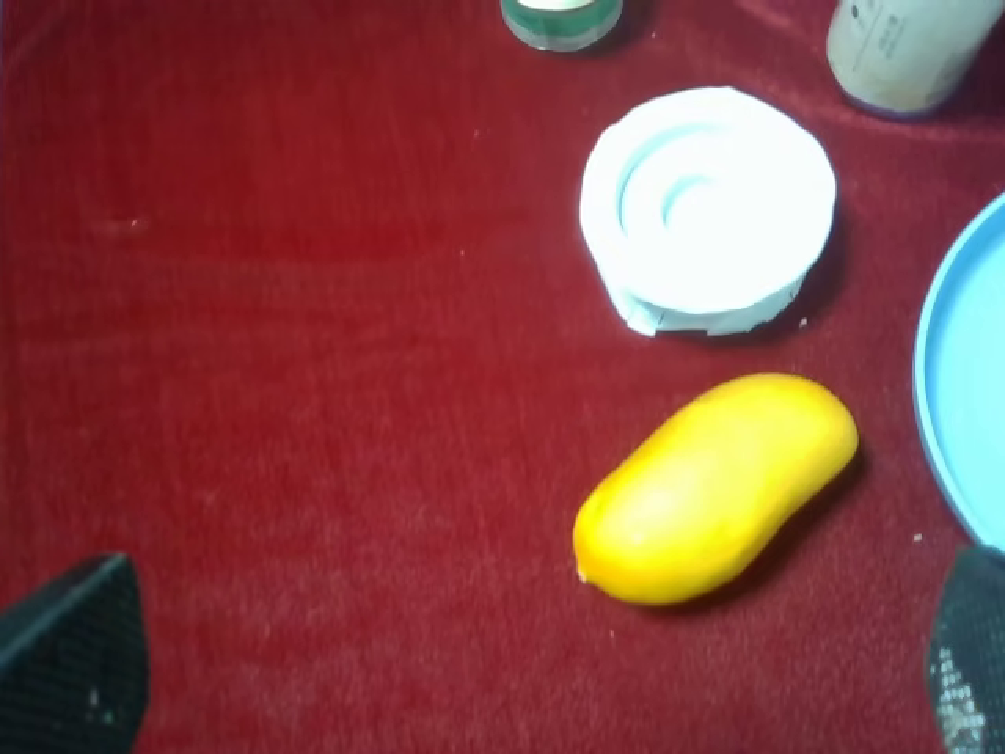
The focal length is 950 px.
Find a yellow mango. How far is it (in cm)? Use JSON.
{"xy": [716, 489], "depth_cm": 34.5}
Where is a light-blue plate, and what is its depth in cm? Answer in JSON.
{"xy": [968, 377], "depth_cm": 39.9}
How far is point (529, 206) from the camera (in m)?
0.440
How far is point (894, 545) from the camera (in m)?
0.389
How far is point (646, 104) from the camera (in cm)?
41.1
